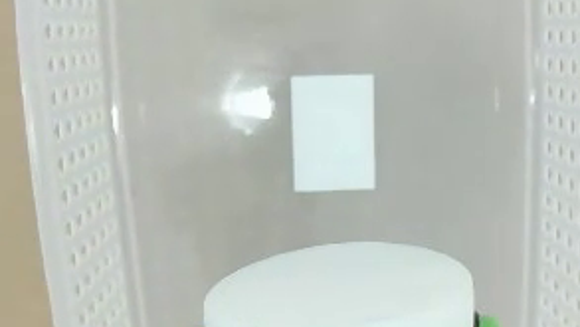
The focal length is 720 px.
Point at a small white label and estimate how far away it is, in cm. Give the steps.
Location: (335, 129)
Opposite edges: (331, 75), (334, 188)
Apparent size = sqrt((334 - 331)^2 + (188 - 75)^2) = 113 px
True size ≈ 4.9 cm
Distance from the camera = focal length * true size / apparent size = 720 * 4.9 / 113 = 31.2 cm
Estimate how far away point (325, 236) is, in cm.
32.3
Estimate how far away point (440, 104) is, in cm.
31.5
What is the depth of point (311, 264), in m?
0.15
